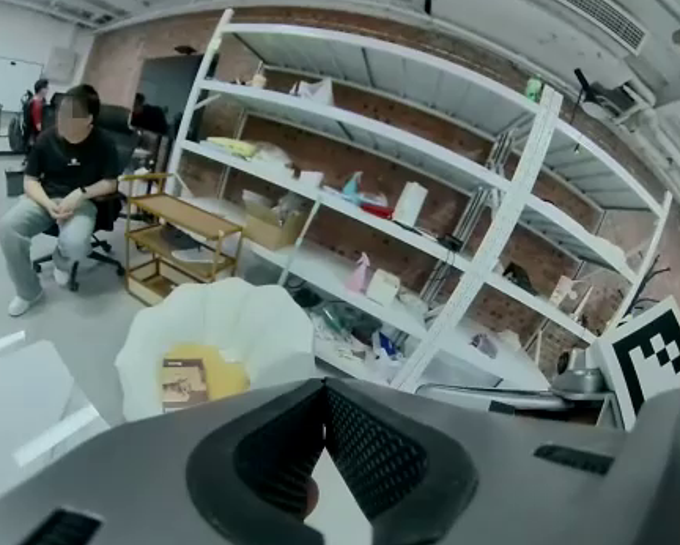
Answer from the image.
How far is the seat at pixel (216, 318) from me, looking through this camera? [feet]
That's 3.5 feet.
What distance separates the point at pixel (186, 380) from the camera? [feet]
It's about 2.6 feet away.
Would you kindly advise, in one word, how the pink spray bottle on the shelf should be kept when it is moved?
Upright
depth of the spot at (214, 128)
[feet]
About 6.1 feet.
Tell me the distance between the point at pixel (186, 380) and the seat at pixel (216, 318). [feet]
Roughly 1.1 feet in a straight line.
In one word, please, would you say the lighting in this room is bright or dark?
Bright
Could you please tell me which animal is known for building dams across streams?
The beaver
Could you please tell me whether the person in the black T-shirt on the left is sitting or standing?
Sitting down
